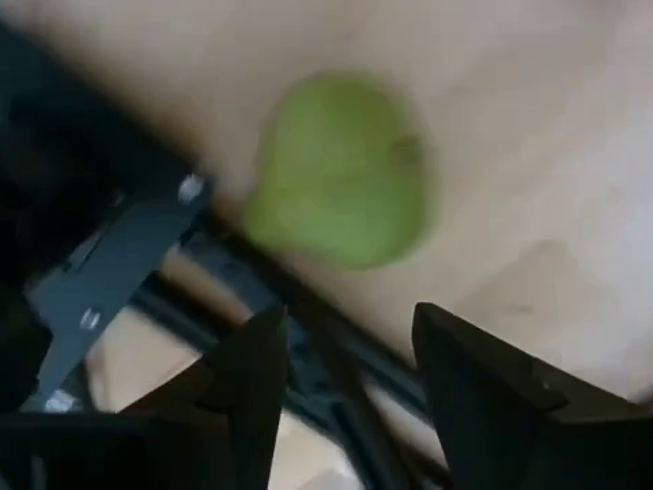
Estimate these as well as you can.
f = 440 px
* **fingertip plane to the green apple (m):** 0.106
